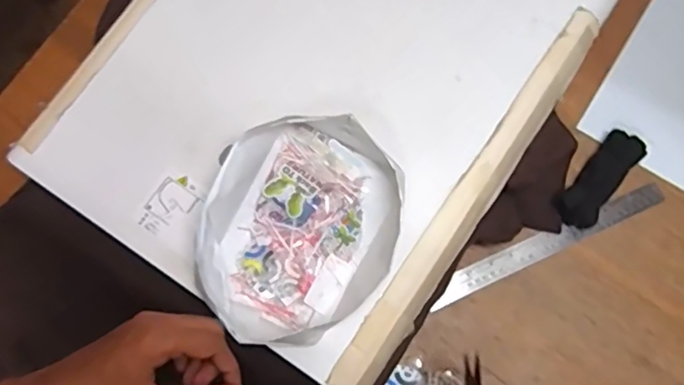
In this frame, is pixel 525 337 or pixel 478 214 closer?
pixel 478 214

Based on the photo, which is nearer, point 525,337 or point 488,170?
point 488,170

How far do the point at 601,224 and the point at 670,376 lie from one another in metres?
0.18

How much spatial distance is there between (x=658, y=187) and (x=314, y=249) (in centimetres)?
45.0

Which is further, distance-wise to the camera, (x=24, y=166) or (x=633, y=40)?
(x=633, y=40)

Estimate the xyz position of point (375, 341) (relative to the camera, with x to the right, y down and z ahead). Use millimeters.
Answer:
(30, 130, 533)

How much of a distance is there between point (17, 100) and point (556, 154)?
2.199ft

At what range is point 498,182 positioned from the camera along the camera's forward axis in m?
0.57

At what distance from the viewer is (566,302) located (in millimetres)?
694

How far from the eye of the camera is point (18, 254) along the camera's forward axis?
2.247ft

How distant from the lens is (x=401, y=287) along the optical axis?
1.766 feet

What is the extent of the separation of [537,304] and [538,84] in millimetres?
259

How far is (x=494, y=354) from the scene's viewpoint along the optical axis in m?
0.68

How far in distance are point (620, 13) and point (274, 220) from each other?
0.54 meters

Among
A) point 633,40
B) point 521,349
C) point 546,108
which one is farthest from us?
point 633,40

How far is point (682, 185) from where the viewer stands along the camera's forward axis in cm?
75.0

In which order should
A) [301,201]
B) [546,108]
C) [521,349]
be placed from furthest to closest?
[521,349] → [546,108] → [301,201]

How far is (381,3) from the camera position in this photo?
607 millimetres

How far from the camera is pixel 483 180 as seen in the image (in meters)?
0.56

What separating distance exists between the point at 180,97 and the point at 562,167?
0.44m

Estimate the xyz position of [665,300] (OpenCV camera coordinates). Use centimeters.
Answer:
(37.1, 12.3, 69.7)

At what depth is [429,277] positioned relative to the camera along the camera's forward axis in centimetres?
55.2

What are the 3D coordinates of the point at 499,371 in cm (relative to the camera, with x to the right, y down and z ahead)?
(17.6, 20.0, 68.1)
